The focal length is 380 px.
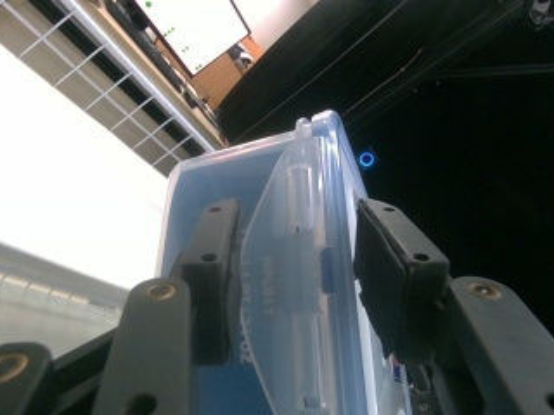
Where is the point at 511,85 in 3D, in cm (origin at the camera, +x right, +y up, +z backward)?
(82.0, 42.8, -133.8)

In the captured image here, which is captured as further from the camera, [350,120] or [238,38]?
[238,38]

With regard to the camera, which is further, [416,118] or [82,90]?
[416,118]

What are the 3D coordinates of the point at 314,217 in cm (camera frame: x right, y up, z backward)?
(0.9, -0.2, -9.4)

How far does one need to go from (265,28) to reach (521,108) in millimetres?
2505

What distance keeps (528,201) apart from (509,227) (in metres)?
0.10

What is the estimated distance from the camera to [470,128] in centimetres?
136.2

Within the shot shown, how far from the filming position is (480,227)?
1.24 m

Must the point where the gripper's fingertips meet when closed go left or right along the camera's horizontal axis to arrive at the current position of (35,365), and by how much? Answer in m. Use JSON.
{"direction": "left", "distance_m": 0.041}

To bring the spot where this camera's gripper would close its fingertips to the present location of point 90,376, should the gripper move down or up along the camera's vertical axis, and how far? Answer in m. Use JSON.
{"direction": "down", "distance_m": 0.021}

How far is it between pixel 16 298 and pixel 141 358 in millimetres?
373

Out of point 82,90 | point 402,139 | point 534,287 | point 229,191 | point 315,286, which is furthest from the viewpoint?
point 402,139

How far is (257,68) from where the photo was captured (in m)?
2.03

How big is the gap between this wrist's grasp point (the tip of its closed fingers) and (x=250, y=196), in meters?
0.03

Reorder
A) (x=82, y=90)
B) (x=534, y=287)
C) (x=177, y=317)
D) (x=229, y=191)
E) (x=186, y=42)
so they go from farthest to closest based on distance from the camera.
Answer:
(x=186, y=42) > (x=82, y=90) > (x=534, y=287) > (x=229, y=191) > (x=177, y=317)

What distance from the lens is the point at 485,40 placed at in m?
1.37

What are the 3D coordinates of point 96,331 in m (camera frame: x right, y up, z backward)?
(-0.203, -0.139, -0.412)

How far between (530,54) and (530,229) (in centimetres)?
61.0

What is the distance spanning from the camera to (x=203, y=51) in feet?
5.64

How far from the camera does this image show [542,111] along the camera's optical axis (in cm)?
126.6

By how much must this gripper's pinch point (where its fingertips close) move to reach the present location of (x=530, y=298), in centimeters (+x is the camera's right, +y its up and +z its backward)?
(73.5, -25.8, -100.4)

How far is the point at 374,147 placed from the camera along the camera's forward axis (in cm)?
150.1

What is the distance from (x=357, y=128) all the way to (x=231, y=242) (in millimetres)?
1437

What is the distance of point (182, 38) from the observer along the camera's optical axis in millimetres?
1653

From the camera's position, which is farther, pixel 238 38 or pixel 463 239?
pixel 238 38

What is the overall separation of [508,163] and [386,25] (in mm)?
626

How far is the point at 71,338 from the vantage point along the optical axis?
0.38 metres
